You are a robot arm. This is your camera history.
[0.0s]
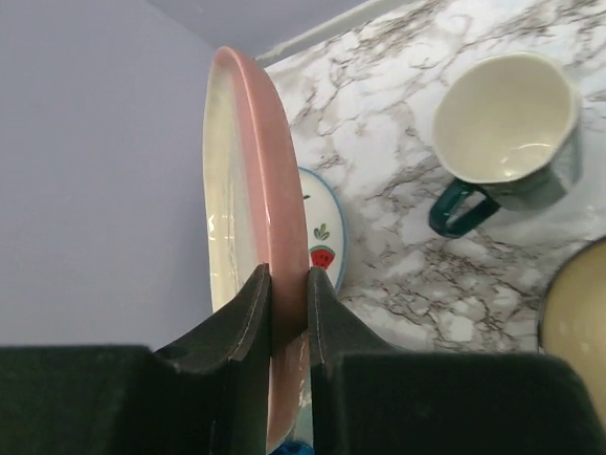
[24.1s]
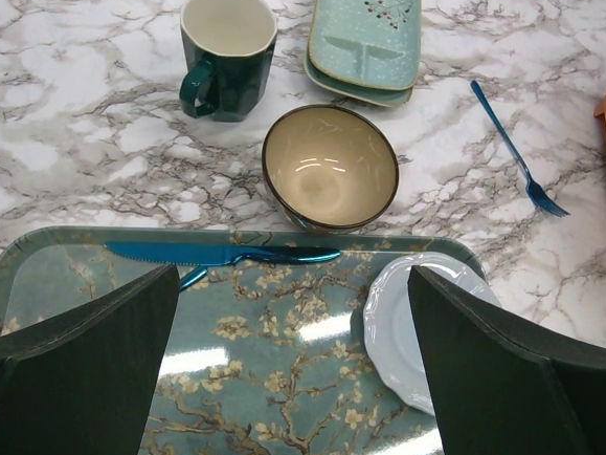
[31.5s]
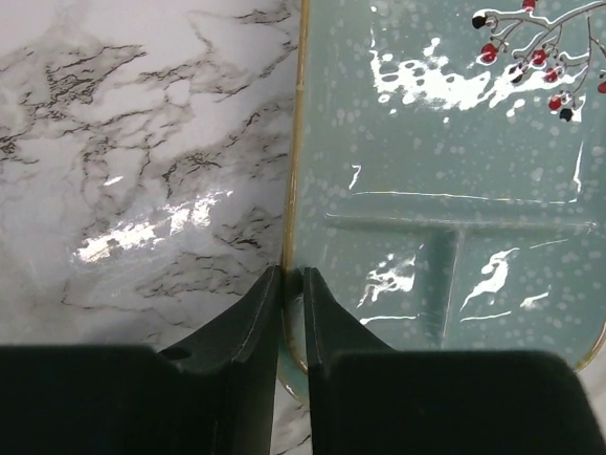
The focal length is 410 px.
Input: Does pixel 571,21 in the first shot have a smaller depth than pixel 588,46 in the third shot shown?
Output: No.
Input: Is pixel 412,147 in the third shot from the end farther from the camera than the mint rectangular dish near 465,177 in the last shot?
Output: Yes.
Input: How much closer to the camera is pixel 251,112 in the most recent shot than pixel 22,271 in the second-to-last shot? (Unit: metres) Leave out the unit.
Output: 0.174
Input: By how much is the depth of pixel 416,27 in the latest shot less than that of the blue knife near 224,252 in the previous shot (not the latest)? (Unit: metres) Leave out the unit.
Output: 0.236
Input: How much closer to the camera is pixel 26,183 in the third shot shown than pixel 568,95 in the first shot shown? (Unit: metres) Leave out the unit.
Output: 0.050
